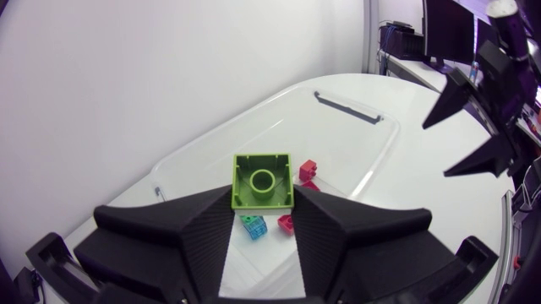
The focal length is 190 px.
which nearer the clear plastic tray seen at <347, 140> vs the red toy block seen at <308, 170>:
clear plastic tray
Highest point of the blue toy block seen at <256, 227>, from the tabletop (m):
0.03
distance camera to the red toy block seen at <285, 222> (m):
0.29
